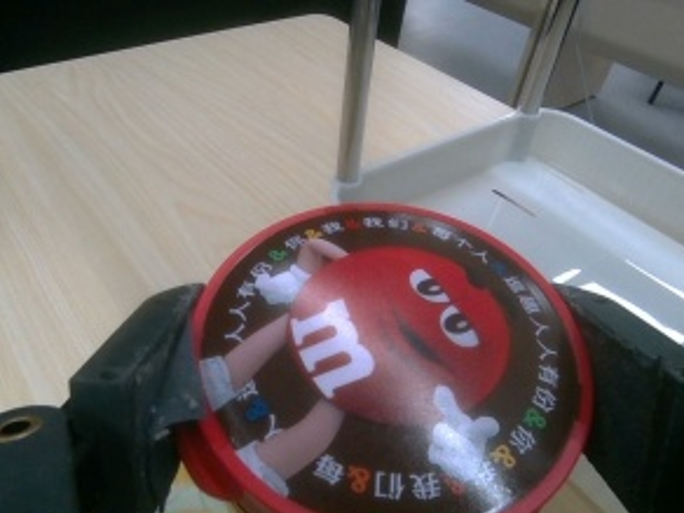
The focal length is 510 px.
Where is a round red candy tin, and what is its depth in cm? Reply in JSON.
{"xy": [387, 439], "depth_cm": 7.2}
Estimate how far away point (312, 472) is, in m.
0.069
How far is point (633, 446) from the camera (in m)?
0.073
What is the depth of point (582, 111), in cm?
202.7
